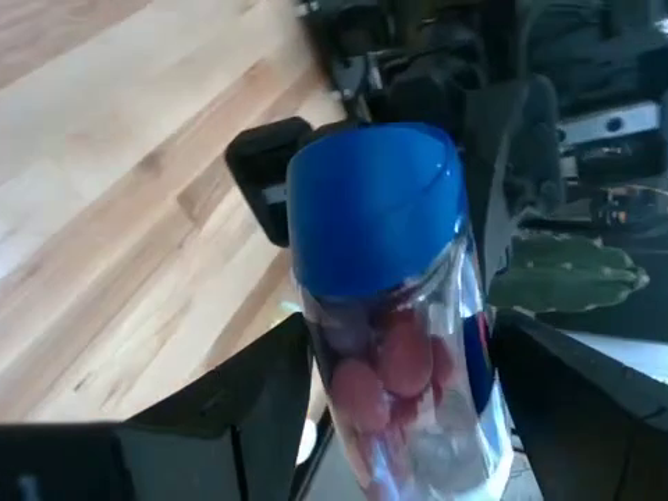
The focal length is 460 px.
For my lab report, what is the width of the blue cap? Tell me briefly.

Looks like 37 millimetres.

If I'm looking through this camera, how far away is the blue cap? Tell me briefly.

I'd estimate 88 millimetres.

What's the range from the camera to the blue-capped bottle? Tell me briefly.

About 86 millimetres.

